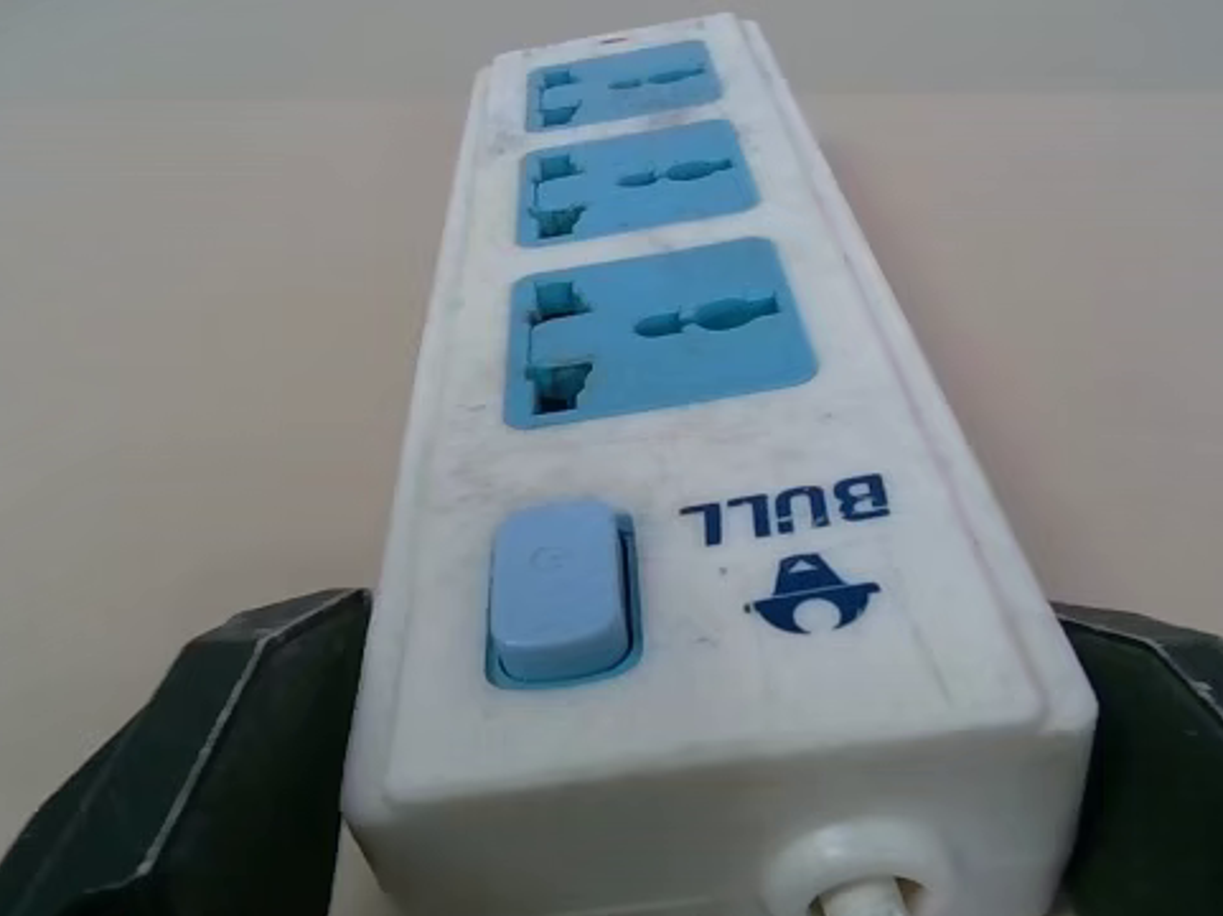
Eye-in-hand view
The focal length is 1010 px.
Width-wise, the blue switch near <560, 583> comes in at 1 cm.
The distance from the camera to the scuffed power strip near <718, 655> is 8 cm.
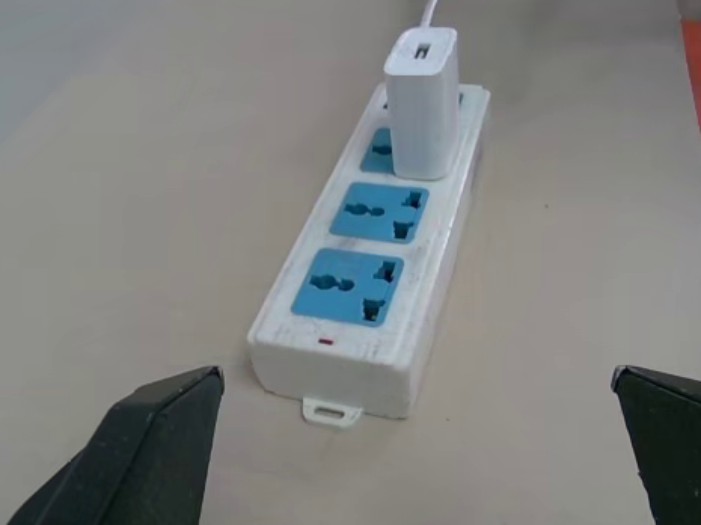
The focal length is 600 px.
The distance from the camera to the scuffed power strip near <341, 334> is 19 cm.
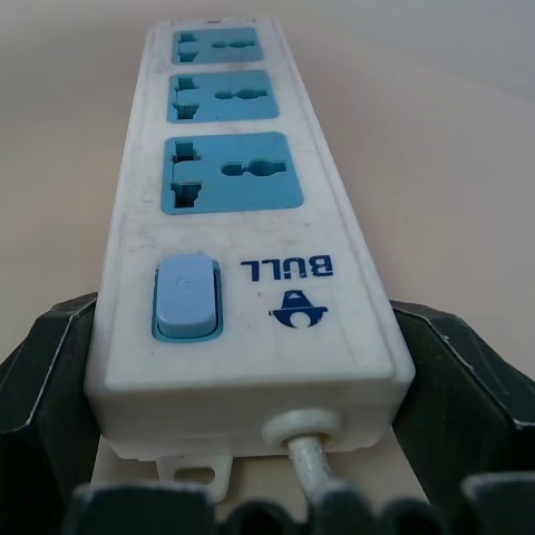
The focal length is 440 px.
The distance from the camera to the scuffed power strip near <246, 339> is 7 cm.
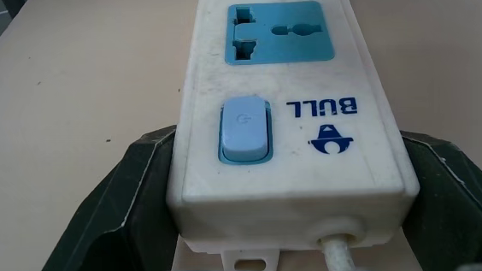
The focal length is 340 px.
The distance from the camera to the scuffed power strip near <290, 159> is 7 cm.
